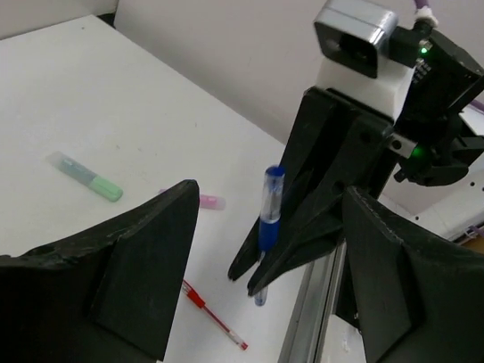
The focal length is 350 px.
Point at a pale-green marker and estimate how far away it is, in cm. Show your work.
Position in the image: (86, 177)
Opposite edges: (49, 155), (120, 197)
Apparent size = √((120 − 49)² + (197 − 155)²) = 82 px
True size ≈ 12.8 cm
Depth = focal length × true size ÷ apparent size = 350 × 12.8 ÷ 82 = 54.6 cm
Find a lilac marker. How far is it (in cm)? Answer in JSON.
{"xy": [209, 201], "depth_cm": 61.9}
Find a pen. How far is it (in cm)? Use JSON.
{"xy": [268, 215], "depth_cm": 18.7}
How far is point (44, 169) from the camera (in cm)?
51.4
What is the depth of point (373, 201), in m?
0.121
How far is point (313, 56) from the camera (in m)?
0.783
